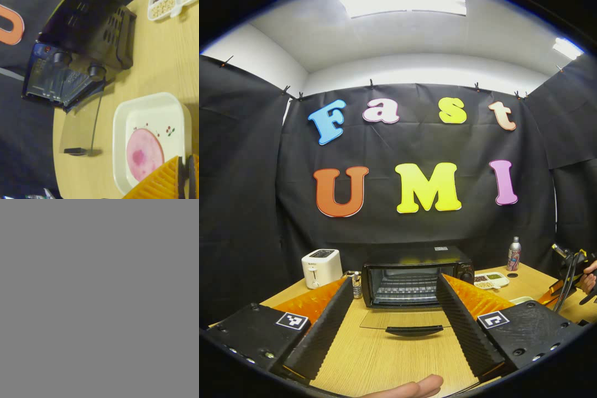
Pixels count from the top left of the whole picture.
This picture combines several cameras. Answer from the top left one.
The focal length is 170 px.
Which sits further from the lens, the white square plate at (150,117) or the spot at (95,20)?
spot at (95,20)
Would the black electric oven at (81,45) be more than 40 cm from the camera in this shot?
no
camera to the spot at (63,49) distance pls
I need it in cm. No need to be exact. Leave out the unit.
28
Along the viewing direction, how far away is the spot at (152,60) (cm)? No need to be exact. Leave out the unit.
29
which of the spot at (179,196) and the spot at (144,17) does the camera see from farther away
spot at (144,17)
